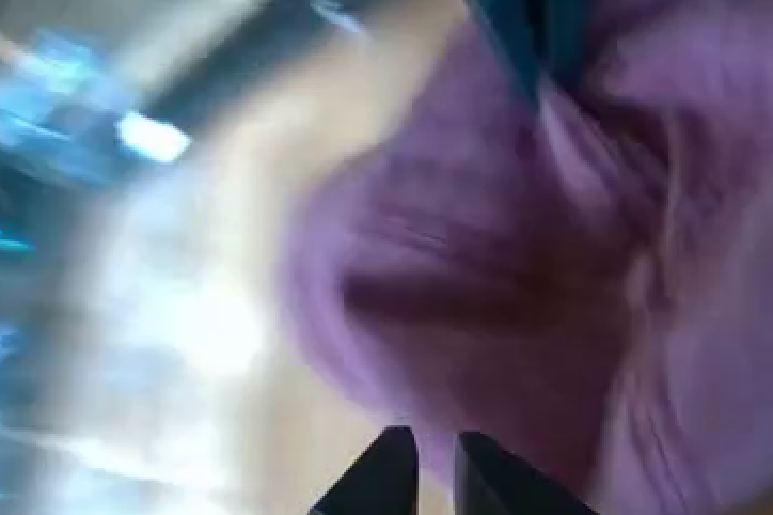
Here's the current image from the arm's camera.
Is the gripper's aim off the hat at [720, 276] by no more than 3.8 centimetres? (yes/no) No
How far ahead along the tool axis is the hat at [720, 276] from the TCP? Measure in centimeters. 8.6
